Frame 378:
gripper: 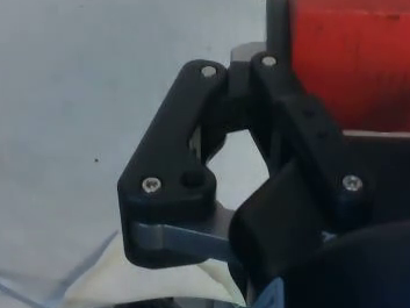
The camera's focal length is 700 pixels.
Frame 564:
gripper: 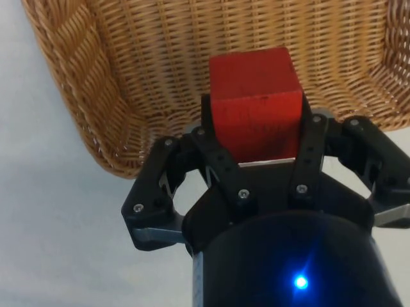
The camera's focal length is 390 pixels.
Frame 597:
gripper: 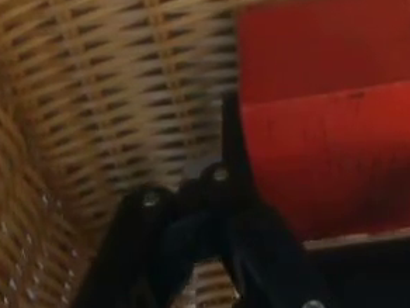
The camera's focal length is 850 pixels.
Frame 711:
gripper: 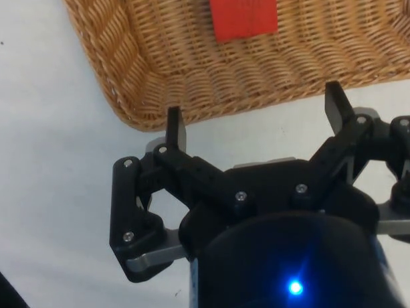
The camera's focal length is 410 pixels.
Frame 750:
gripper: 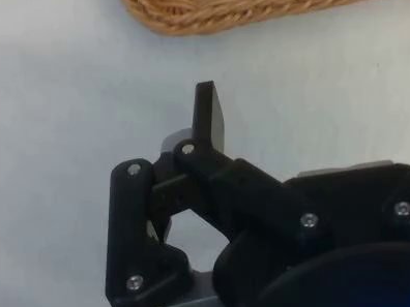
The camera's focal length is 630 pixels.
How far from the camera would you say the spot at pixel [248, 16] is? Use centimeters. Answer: 36.2
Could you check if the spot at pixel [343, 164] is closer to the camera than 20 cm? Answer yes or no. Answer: No
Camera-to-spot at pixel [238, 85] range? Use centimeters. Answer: 45.6
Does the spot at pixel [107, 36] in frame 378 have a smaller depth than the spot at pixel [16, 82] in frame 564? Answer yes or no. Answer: No
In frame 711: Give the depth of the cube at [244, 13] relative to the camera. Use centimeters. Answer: 31.1
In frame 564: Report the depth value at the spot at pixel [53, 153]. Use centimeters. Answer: 40.0
